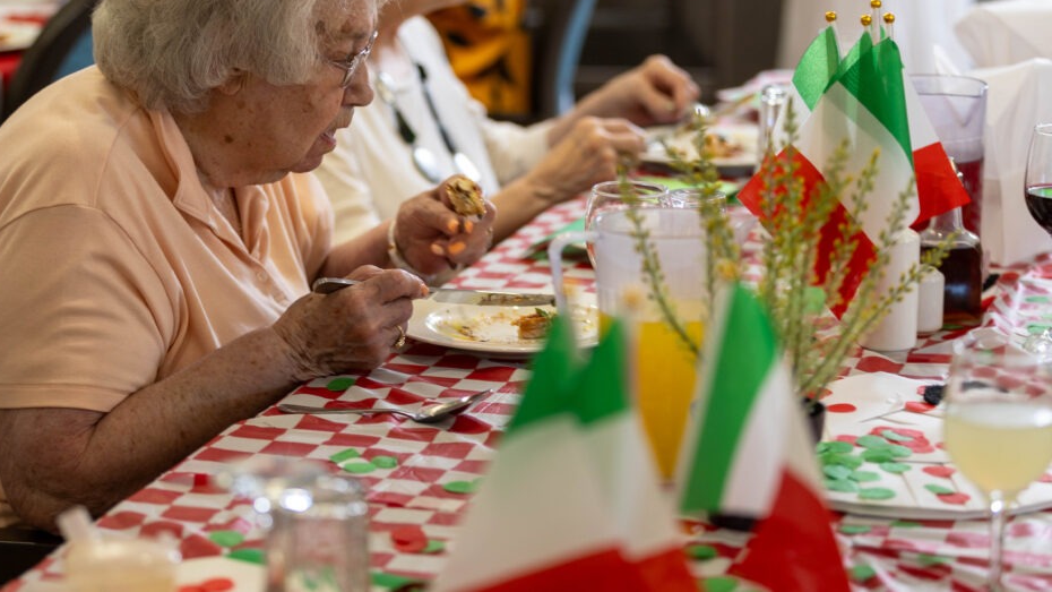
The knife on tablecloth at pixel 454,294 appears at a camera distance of 2.12 metres.
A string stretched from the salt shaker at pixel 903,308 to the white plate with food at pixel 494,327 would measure 0.36 metres.
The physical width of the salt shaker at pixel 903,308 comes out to 0.04 metres.
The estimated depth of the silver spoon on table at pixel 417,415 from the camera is 1.82 metres.
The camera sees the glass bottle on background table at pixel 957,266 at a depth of 2.02 metres.
